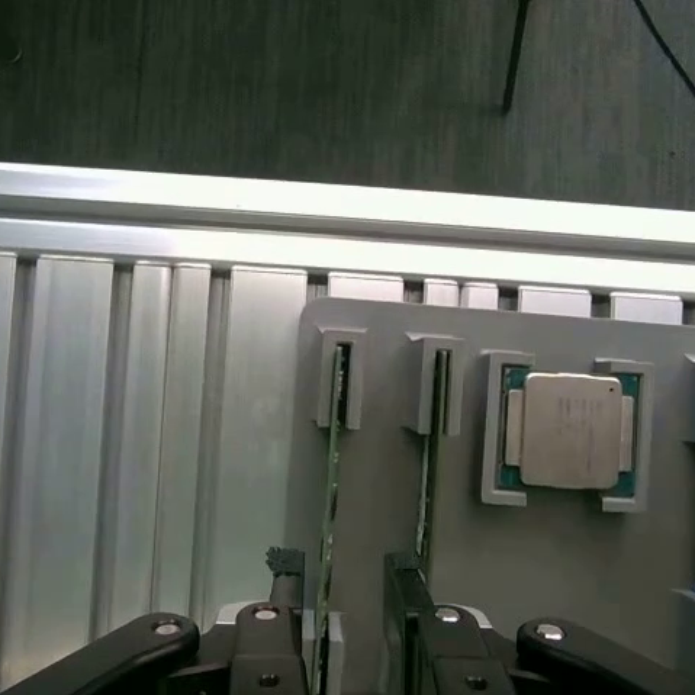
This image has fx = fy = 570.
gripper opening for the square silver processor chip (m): 0.038
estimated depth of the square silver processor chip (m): 0.215
